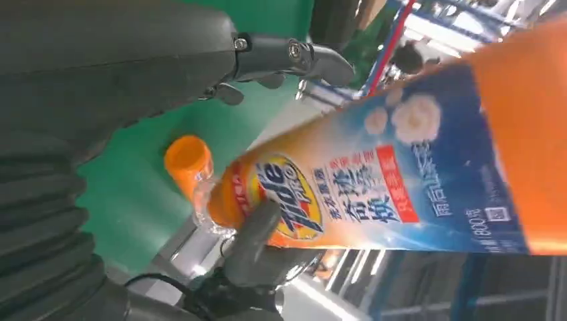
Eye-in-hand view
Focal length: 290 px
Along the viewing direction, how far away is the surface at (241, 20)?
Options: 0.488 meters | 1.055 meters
0.488 meters

